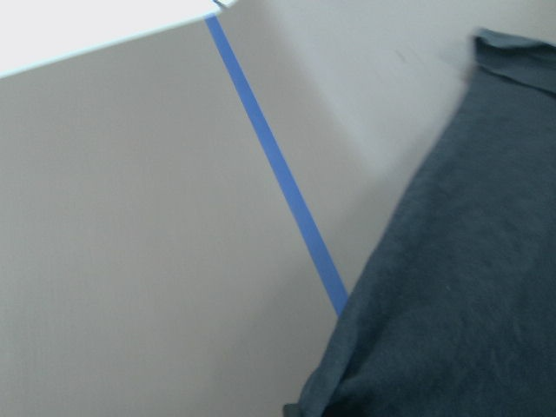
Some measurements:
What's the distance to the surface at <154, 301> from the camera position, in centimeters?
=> 22.4
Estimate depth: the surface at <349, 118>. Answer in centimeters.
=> 28.1
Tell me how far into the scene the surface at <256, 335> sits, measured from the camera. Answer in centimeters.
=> 21.0
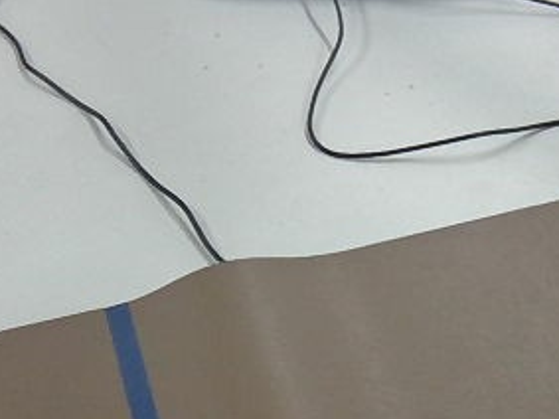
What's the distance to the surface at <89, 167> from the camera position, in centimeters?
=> 62.0
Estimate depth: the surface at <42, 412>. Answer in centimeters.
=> 37.1
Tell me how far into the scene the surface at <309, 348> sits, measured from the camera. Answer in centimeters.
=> 38.9
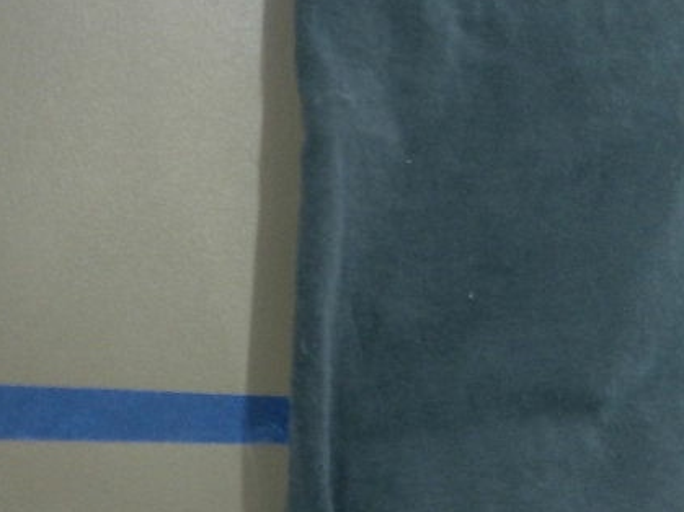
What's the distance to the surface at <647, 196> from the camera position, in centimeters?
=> 19.8
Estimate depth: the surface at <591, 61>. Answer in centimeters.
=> 19.3
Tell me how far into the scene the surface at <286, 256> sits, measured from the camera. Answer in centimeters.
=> 15.8
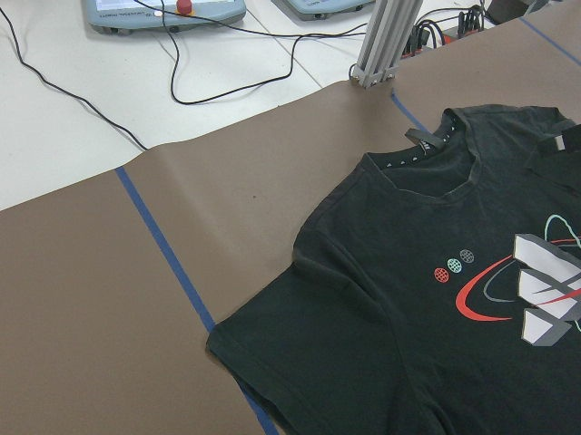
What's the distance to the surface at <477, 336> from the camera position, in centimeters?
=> 44.7
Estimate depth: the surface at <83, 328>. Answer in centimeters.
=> 40.3
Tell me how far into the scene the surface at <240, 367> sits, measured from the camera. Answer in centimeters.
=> 40.1
